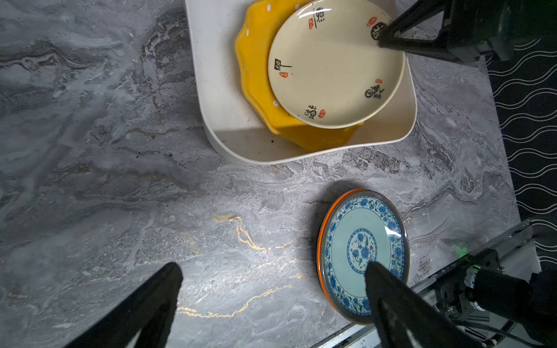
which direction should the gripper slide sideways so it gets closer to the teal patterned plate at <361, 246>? right
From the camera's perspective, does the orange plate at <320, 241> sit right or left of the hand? right
